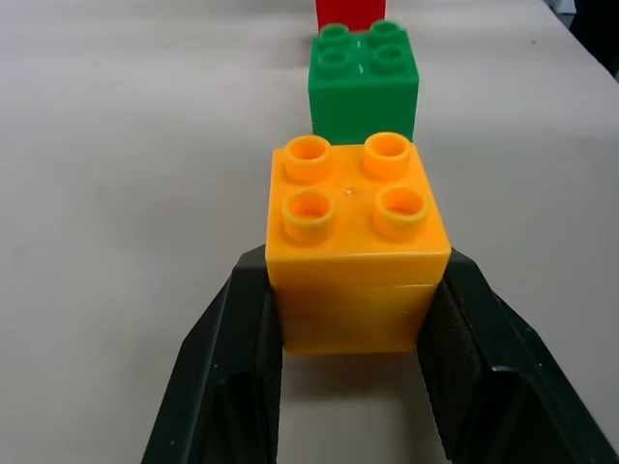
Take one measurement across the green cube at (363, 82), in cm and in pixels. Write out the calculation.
Real size ~ 3.1 cm
Edge pixels: (309, 86), (418, 79)
Size in pixels = sqrt((418 - 309)**2 + (86 - 79)**2) = 109 px
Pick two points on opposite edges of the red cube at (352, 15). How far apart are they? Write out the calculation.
Real size ~ 3.0 cm
Edge pixels: (317, 15), (384, 15)
Size in pixels = 384 - 317 = 67 px
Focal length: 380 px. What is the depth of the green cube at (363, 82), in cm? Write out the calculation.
Depth = focal length * real size / size in pixels = 380 * 3.1 / 109 = 10.8 cm
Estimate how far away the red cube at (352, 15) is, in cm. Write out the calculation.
Depth = focal length * real size / size in pixels = 380 * 3.0 / 67 = 17.0 cm
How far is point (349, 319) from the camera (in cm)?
7.9
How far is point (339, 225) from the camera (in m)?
0.072
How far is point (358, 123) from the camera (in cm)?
11.8
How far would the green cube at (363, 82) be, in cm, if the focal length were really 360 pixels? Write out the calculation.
Depth = focal length * real size / size in pixels = 360 * 3.1 / 109 = 10.2 cm
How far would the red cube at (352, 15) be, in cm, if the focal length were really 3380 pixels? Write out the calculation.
Depth = focal length * real size / size in pixels = 3380 * 3.0 / 67 = 151.3 cm
